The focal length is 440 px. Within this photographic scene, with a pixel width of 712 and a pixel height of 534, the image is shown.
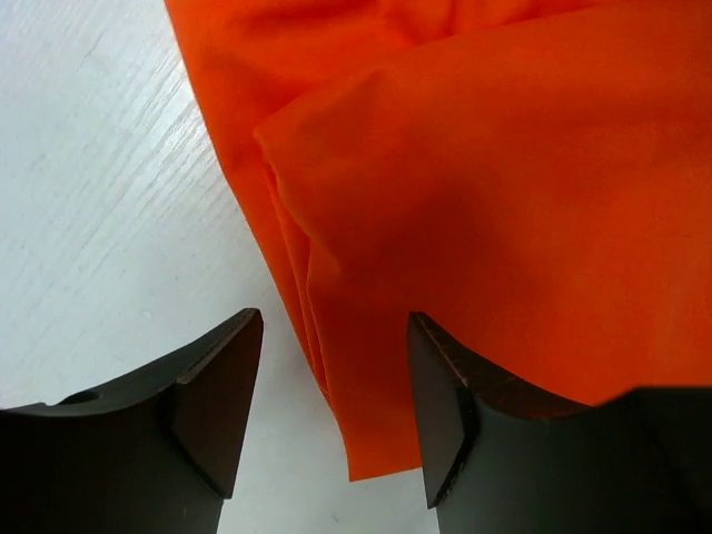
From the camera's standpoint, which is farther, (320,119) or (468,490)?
(320,119)

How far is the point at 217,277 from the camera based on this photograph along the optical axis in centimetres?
19.7

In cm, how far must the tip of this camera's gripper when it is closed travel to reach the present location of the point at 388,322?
3.4

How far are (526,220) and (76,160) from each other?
0.601 ft

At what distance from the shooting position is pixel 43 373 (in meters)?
0.208

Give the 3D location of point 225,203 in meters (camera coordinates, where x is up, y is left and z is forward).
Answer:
(0.029, 0.053, 0.188)

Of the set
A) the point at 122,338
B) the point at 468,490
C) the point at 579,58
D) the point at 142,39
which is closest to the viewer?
the point at 468,490

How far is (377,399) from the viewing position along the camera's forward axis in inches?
7.29

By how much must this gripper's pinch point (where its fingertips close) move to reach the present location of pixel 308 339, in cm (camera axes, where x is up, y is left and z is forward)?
(-1.3, 1.2, 4.1)

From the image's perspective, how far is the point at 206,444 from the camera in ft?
0.314

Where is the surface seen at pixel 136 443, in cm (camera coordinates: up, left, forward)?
(-2.6, 3.2, 6.5)

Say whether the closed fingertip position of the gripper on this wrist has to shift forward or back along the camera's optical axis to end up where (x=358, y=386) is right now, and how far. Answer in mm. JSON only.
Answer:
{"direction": "forward", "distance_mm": 33}

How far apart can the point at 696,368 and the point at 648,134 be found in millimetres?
103

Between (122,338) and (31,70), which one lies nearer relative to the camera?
(31,70)

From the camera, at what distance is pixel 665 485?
0.033 metres

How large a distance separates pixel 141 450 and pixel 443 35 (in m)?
0.157

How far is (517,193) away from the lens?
16.2 centimetres

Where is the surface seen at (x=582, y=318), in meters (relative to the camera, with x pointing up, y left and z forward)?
(-0.020, -0.097, 0.179)

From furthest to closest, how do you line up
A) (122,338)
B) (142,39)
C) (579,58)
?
(122,338), (142,39), (579,58)

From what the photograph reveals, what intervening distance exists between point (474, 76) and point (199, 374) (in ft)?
0.420

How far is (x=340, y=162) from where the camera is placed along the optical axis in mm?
153

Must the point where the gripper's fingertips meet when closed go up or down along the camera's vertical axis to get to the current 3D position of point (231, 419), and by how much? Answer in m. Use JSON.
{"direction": "down", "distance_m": 0.023}

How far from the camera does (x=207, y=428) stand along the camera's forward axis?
0.096 meters

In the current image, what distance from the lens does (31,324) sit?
0.656 ft

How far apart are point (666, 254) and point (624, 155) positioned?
0.148 ft

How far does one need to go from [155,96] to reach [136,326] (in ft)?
0.336

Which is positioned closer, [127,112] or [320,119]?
[320,119]
